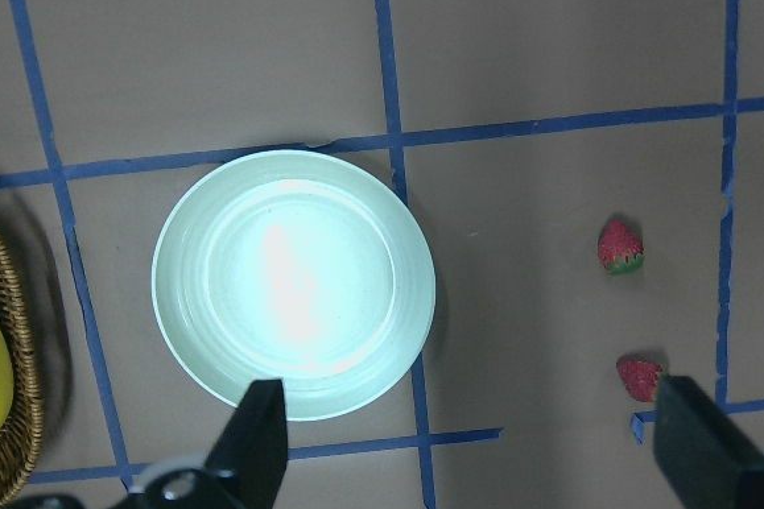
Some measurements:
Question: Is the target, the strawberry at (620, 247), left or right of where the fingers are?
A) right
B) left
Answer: A

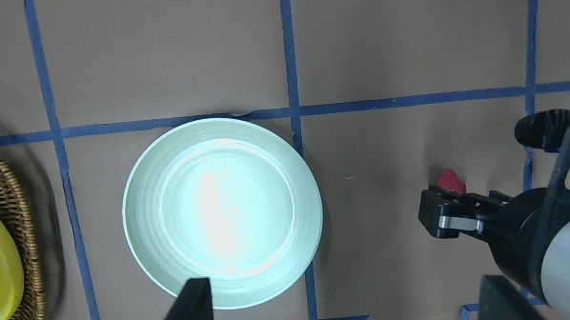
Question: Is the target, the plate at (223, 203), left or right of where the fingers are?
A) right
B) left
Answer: B

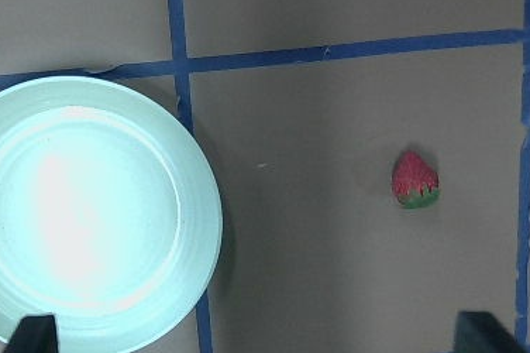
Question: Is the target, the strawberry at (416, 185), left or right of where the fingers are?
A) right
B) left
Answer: A

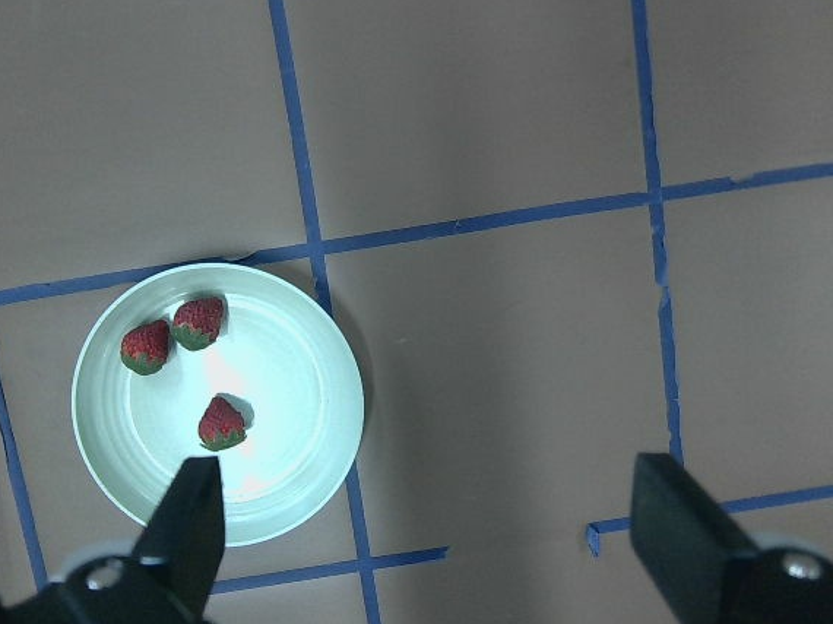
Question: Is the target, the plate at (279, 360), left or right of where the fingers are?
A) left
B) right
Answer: A

